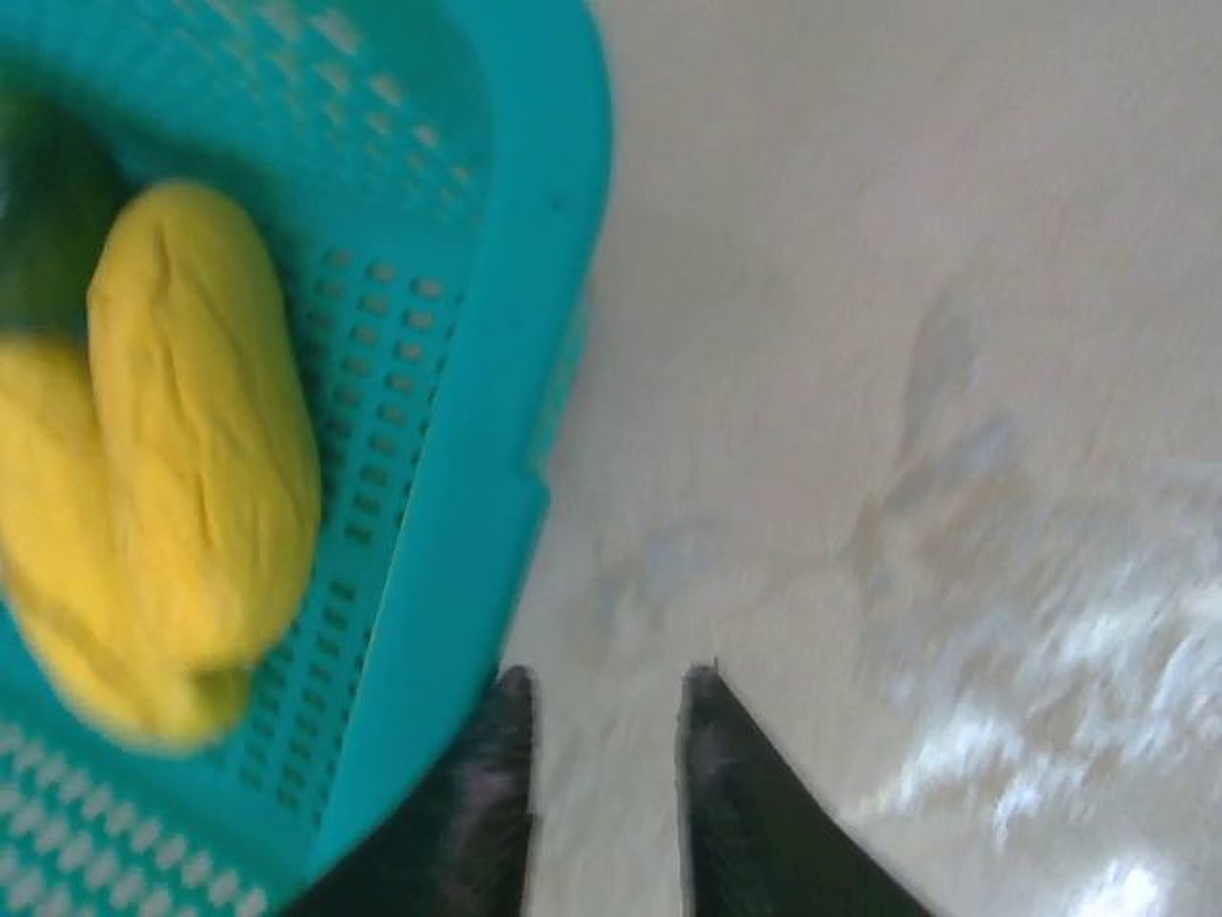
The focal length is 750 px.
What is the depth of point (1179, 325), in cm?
15.1
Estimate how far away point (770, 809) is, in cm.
6.6
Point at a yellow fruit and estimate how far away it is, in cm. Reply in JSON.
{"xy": [210, 447], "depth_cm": 17.4}
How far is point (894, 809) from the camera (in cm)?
17.5
